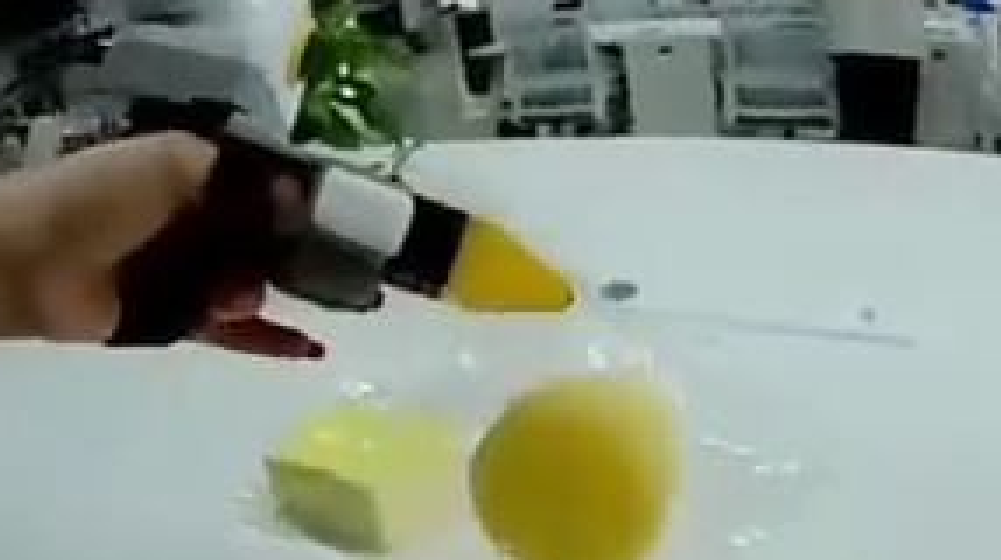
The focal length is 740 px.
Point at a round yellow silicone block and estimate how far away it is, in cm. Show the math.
Pixel: (575, 470)
Edge pixels: (470, 479), (677, 479)
Span in the image = 677 − 470 = 207 px
Actual span ≈ 7.6 cm
Distance from the camera = focal length × actual span / span in the image = 740 × 7.6 / 207 = 27.2 cm
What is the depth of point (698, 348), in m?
0.512
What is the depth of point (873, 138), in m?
2.442
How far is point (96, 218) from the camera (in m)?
0.217
